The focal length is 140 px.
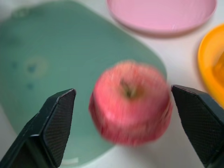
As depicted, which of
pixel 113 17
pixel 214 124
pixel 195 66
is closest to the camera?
pixel 214 124

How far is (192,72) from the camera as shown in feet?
0.615

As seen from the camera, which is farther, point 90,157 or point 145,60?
point 145,60

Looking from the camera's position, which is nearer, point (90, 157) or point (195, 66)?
point (90, 157)

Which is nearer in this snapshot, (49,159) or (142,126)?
(49,159)

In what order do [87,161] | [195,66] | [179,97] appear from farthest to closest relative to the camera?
[195,66] > [87,161] > [179,97]

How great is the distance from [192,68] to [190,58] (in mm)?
19

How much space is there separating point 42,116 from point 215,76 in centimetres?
19.8

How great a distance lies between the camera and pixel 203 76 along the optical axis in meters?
0.173

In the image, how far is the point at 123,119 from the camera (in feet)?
0.313

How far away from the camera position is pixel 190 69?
19.0 centimetres

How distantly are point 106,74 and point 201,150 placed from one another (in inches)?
3.21

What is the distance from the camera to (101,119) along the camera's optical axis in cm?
10.4

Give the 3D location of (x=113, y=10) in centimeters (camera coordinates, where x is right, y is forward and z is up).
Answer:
(0.6, 26.8, 14.3)

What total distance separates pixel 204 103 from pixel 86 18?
0.263 meters

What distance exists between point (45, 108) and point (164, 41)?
0.212m

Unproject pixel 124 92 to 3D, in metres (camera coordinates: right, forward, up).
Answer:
(0.011, 0.106, -0.007)

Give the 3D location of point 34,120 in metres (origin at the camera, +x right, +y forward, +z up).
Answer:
(-0.034, 0.062, -0.016)

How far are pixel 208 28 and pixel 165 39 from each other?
0.074m

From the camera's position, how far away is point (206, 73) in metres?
0.177

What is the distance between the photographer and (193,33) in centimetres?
22.4

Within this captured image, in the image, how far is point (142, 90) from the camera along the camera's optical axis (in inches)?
4.18

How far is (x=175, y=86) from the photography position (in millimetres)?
96
